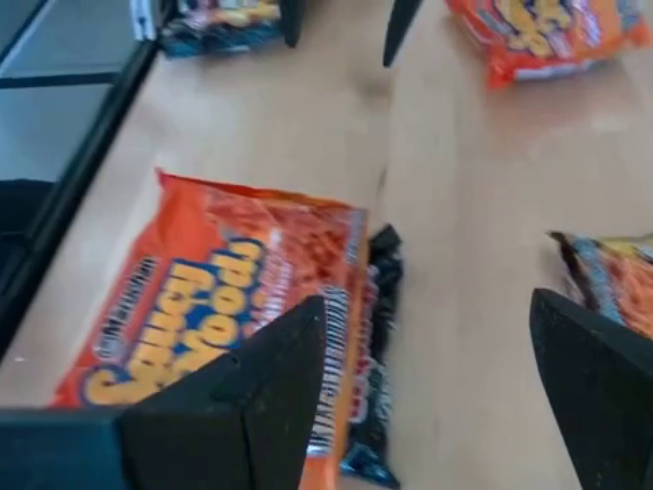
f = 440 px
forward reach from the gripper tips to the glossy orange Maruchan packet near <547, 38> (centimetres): 23.9
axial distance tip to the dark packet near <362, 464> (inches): 2.1
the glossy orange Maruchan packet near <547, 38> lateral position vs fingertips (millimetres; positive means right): +105
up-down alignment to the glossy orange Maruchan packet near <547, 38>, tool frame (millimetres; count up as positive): +83
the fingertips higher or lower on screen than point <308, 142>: lower
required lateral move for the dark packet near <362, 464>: left
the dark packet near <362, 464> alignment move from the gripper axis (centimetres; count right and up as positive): -1.8, -10.6
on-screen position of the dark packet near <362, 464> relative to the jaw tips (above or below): below
